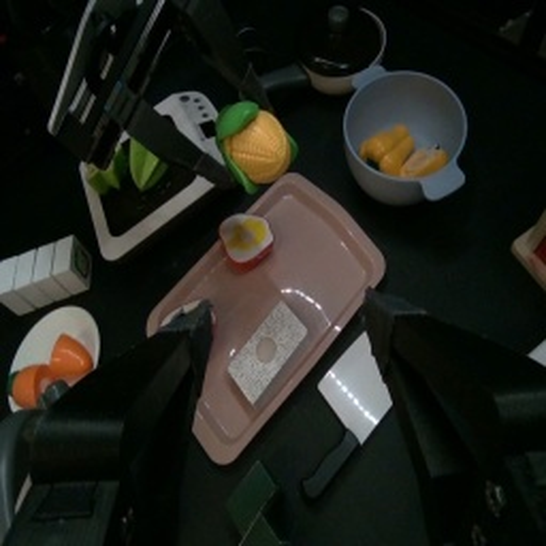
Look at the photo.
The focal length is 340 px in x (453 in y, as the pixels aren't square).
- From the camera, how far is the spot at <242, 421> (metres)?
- around 0.335 m
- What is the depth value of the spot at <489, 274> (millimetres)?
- around 347 mm
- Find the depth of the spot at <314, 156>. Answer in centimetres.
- around 45.4 cm
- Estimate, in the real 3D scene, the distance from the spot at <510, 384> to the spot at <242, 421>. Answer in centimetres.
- around 28.8 cm
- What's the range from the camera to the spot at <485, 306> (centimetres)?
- around 33.4 cm
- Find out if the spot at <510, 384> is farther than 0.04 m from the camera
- yes
